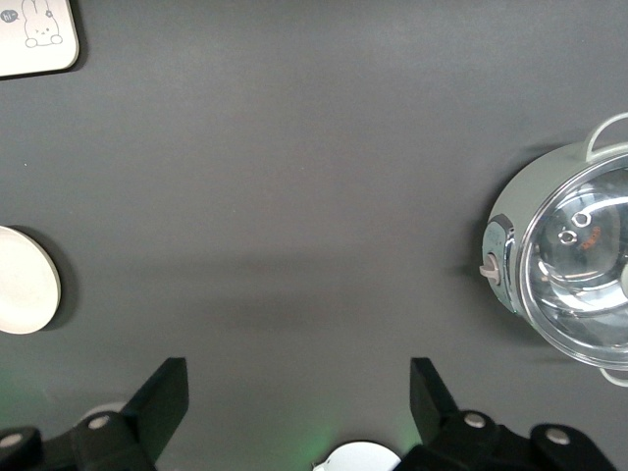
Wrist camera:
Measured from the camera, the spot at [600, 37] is 45.4 cm away.
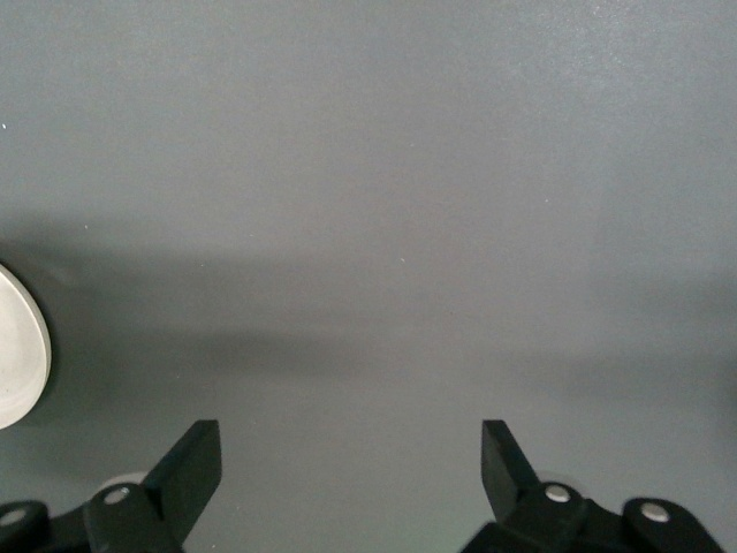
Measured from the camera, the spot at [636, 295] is 37.4 cm away.
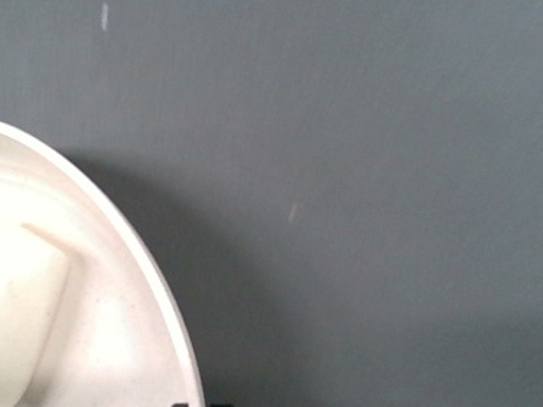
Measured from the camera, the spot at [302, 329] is 20.3 cm away.
